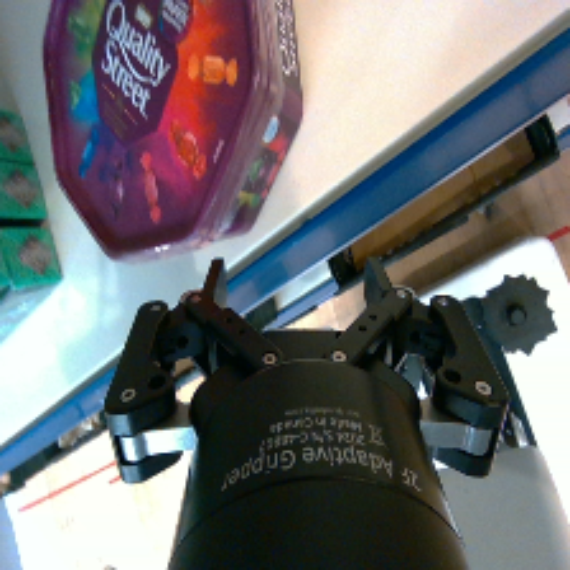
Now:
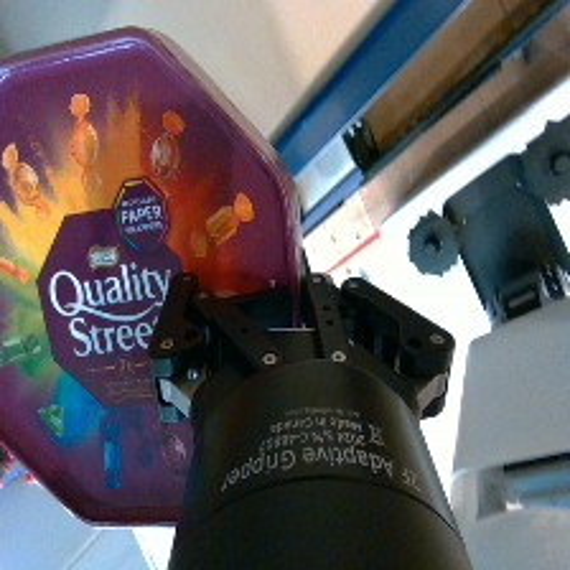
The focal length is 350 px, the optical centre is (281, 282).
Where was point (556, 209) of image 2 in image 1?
[511, 357]
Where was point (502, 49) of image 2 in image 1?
[470, 208]
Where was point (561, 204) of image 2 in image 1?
[515, 353]
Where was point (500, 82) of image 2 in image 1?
[465, 230]
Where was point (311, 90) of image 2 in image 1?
[306, 214]
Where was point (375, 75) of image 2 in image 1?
[367, 215]
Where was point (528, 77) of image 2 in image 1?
[489, 232]
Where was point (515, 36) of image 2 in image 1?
[482, 201]
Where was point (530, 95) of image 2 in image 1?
[491, 248]
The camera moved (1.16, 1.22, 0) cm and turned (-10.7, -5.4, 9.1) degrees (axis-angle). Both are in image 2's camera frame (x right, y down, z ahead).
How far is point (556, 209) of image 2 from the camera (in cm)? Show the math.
Match in image 1: (511, 357)
Lens distortion: too large to triangulate
Depth ≈ 72.3 cm
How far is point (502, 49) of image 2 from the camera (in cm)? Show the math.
Match in image 1: (470, 208)
Lens distortion: too large to triangulate
Depth ≈ 45.3 cm
